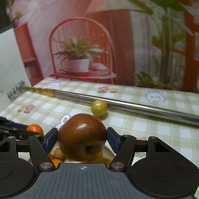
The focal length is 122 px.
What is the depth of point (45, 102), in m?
0.481
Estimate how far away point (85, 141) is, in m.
0.119
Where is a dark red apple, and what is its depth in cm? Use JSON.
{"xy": [82, 136], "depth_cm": 11.9}
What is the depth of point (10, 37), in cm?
110.2
